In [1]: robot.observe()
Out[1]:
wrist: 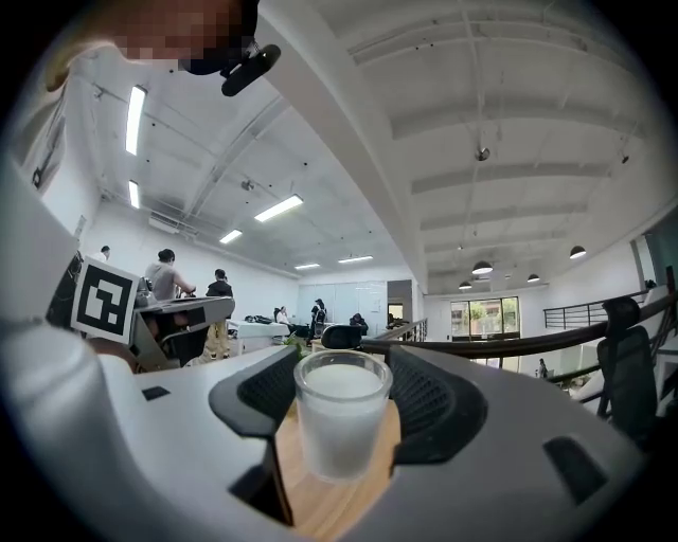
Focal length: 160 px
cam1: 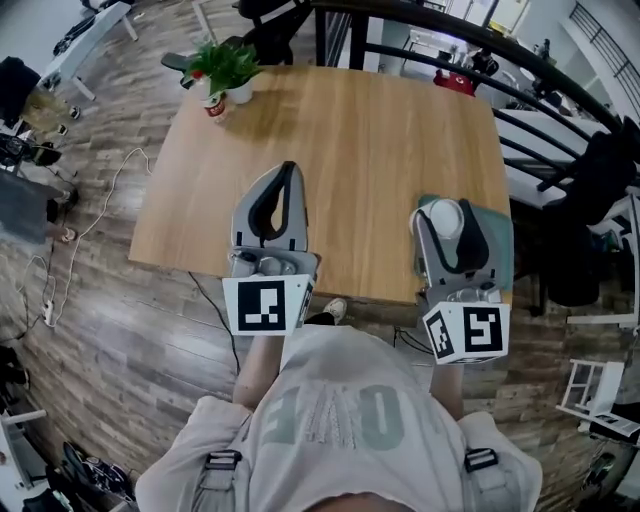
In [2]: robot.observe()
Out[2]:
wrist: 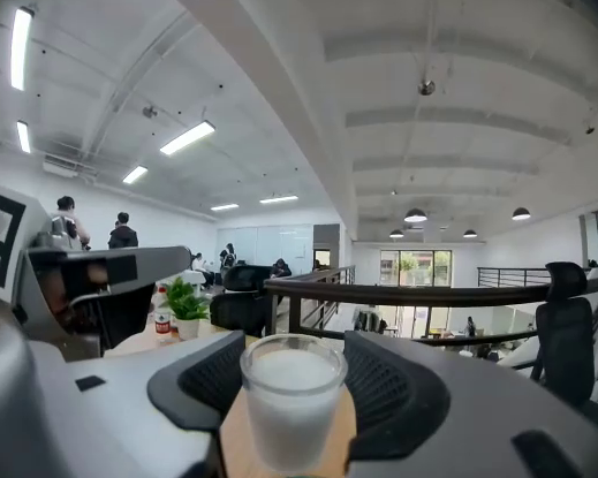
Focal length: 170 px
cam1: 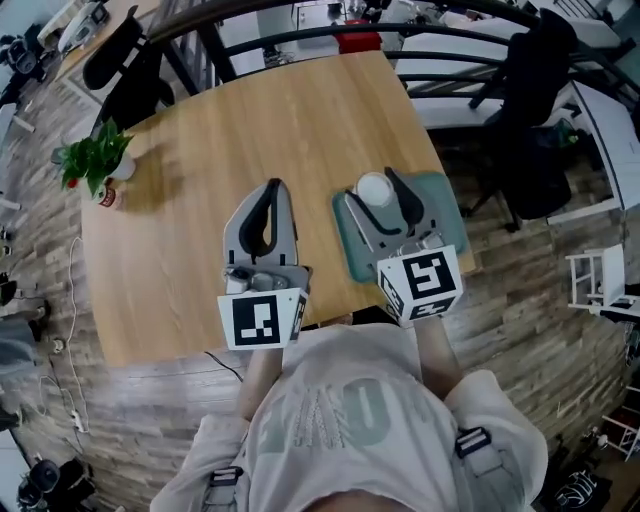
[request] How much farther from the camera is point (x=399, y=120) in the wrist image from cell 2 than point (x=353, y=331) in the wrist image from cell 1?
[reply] 1.7 m
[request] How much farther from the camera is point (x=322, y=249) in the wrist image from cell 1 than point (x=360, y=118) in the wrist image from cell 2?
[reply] 3.7 m
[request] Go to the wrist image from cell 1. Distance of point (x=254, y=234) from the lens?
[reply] 5.5 m
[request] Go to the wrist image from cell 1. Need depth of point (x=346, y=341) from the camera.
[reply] 1.0 m
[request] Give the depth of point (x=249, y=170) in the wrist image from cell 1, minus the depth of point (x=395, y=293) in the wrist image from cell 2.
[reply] 2.0 m
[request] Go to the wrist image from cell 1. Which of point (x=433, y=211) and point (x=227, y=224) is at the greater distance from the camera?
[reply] Point (x=227, y=224)
